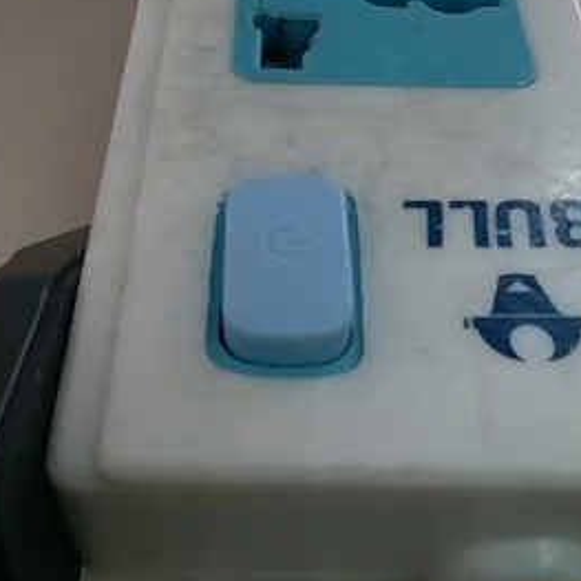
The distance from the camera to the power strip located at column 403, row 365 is 0.07 m.
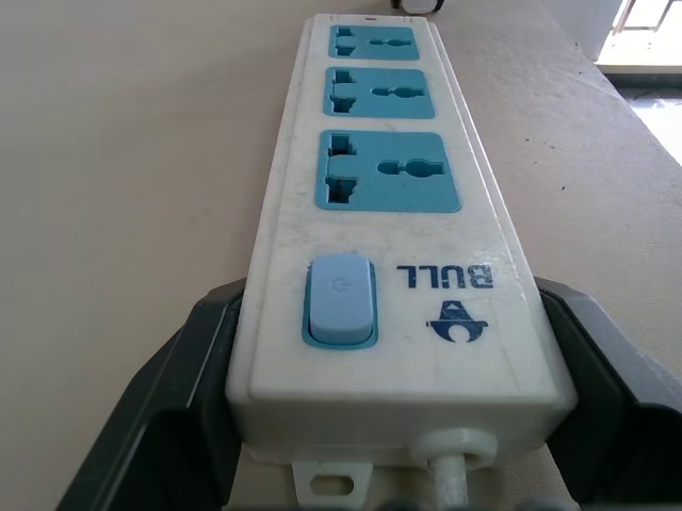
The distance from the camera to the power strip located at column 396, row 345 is 0.07 m.
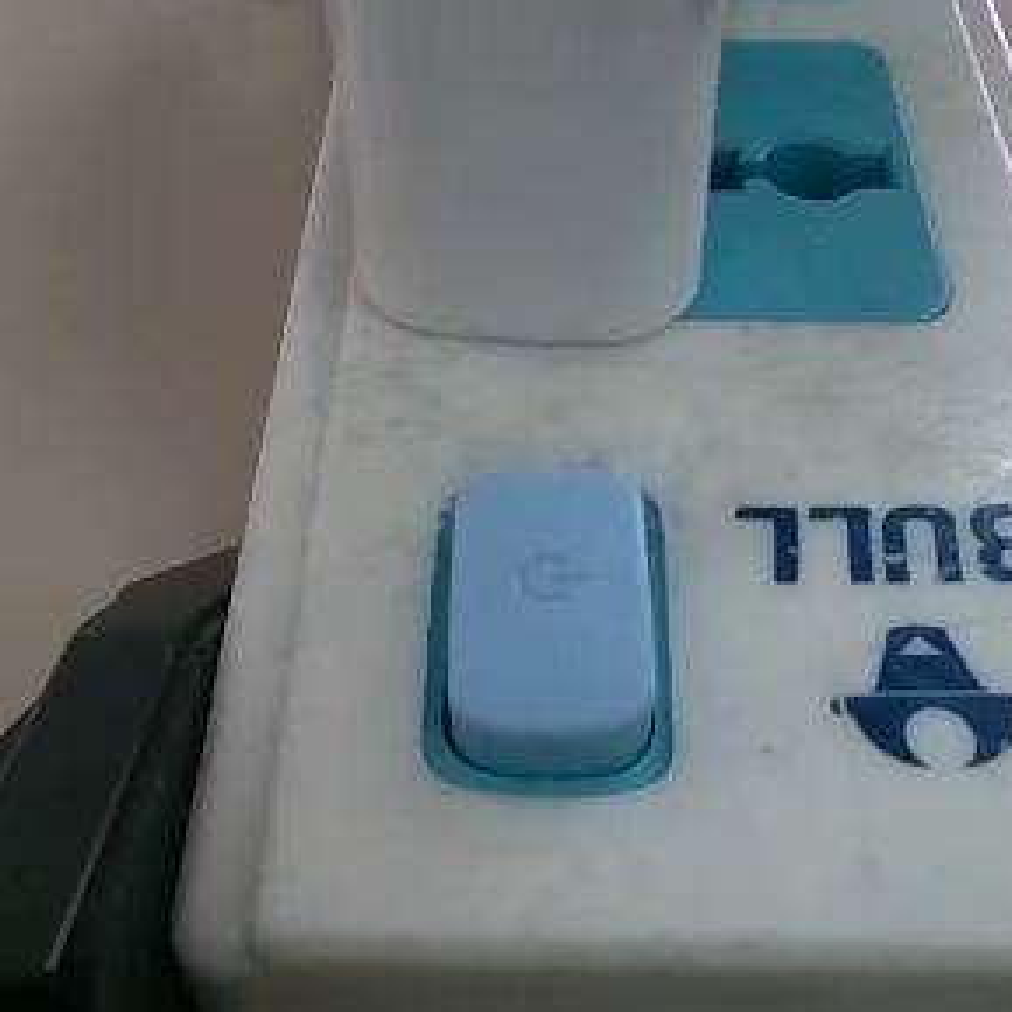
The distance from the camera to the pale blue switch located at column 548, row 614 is 0.08 m.
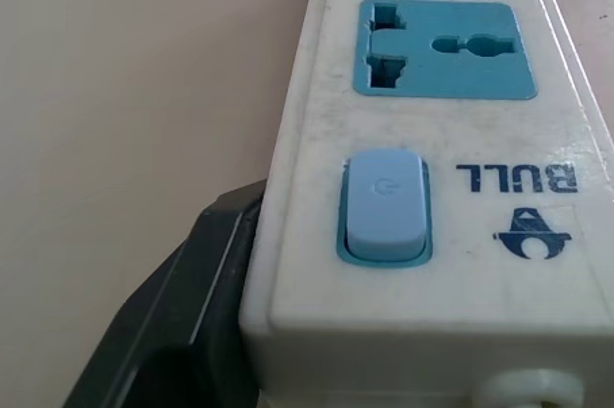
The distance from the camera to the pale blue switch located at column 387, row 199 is 0.07 m.
